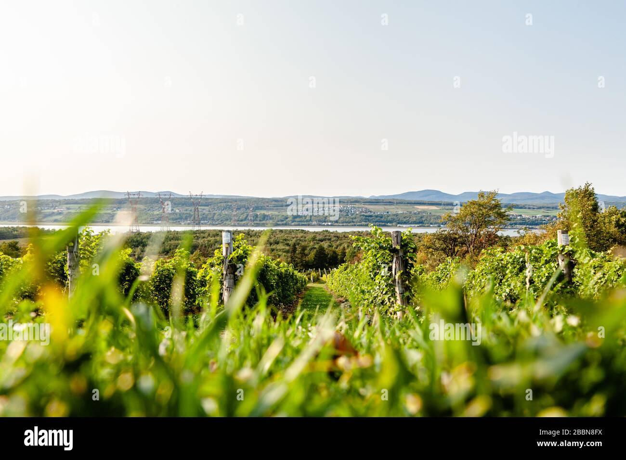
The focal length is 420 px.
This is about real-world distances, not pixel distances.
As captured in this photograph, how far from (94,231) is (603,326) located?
1532cm

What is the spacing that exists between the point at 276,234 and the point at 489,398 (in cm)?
6375

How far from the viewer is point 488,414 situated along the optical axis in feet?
1.68

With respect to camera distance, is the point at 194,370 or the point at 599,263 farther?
the point at 599,263

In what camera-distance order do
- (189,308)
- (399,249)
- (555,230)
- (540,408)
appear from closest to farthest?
(540,408) → (399,249) → (189,308) → (555,230)

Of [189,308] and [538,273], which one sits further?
[189,308]

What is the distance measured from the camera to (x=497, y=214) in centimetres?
4347

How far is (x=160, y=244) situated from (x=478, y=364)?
47 cm

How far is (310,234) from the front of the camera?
7538 centimetres

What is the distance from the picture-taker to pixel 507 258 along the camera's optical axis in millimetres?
11117

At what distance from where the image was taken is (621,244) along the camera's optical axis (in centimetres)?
3175

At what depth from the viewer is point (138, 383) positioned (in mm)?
542

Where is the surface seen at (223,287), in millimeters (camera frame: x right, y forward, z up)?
(-2592, 12070, -1656)

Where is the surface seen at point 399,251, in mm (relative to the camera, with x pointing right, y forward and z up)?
(2059, 9852, -519)

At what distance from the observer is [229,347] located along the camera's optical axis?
99cm

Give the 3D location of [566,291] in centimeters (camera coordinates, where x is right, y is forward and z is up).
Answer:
(430, 707, -104)

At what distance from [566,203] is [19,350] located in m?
36.7

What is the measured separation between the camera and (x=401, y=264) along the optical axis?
32.4ft

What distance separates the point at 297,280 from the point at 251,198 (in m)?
41.7

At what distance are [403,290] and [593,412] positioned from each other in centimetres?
955

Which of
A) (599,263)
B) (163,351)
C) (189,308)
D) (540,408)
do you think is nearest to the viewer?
(540,408)

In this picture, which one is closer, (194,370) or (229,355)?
(194,370)

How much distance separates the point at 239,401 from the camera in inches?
20.4
